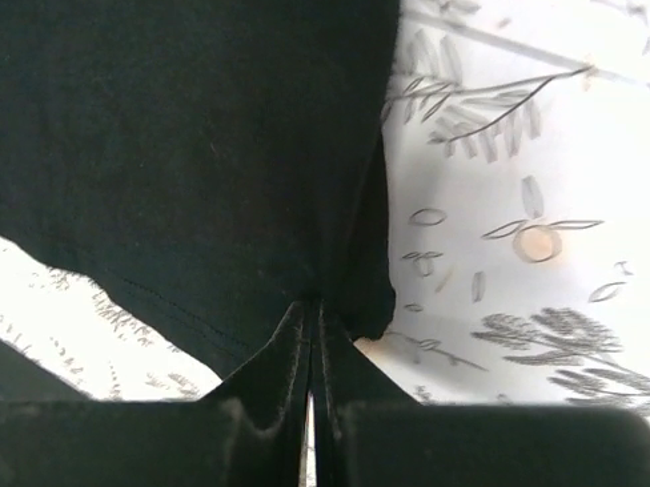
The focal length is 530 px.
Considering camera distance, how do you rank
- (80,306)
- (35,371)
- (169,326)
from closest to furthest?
(169,326)
(80,306)
(35,371)

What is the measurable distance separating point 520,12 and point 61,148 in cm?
14.2

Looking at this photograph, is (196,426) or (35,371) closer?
(196,426)

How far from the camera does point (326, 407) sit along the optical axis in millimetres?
76

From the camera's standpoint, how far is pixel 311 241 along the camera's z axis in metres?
0.143

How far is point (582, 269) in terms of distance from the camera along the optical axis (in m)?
0.118

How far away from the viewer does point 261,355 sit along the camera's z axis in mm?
102

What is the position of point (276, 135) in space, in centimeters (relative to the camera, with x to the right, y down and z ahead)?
(-1.2, -2.8, 13.3)

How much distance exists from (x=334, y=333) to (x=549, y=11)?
7.7 centimetres

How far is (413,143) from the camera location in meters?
0.121

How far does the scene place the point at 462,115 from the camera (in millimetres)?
114

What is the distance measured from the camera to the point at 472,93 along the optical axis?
111 mm

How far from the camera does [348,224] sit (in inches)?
5.35

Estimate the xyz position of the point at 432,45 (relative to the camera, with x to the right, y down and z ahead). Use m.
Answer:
(0.022, -0.041, 0.110)

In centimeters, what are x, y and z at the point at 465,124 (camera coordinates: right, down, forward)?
(3.1, -2.6, 11.4)

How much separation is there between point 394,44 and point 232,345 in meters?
0.112

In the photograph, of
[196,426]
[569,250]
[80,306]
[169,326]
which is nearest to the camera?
[196,426]

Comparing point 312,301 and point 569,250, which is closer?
point 569,250

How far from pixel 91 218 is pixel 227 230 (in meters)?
0.057

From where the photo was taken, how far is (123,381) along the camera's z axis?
22.2 cm

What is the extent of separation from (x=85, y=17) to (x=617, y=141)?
0.445ft

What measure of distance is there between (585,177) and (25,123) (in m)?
0.168

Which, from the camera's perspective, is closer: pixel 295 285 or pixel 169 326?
pixel 295 285
